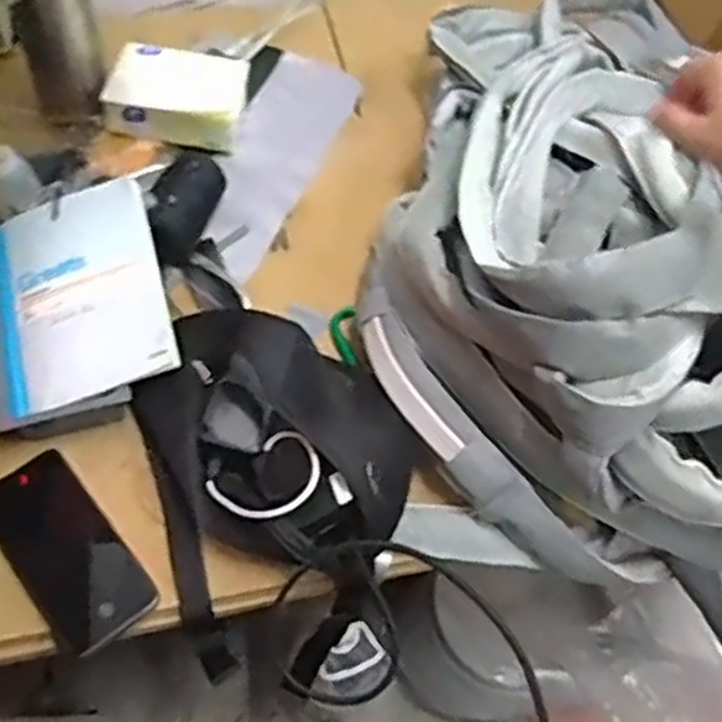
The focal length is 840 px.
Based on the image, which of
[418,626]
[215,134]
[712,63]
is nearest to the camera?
[712,63]

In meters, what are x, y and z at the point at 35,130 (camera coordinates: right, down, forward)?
(-0.358, -0.253, 0.904)

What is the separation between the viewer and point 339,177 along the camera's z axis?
2.928 ft

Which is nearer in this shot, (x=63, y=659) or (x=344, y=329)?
(x=344, y=329)

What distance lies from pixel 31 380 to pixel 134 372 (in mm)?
85

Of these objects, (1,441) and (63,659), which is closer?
(1,441)

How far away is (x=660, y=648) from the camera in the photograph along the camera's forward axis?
3.136ft

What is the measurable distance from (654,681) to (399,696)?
31.9cm

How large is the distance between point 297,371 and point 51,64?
1.386ft

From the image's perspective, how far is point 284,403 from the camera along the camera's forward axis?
637 millimetres

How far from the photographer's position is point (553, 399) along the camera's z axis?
0.585 metres

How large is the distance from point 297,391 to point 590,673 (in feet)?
1.692

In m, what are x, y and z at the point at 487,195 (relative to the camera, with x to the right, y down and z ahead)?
(0.101, -0.132, 0.669)

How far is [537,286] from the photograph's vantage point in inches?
22.84

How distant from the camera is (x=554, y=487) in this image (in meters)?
0.692

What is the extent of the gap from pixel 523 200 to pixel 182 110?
0.369m

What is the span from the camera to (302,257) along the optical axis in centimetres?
83.4

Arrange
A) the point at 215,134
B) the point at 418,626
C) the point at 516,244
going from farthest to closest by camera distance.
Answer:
the point at 418,626 → the point at 215,134 → the point at 516,244

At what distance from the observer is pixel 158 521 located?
684mm

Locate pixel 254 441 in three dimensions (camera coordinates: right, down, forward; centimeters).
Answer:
(-8.5, 6.4, 67.3)

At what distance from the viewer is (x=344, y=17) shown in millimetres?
993

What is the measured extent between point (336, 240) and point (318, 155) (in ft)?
0.383
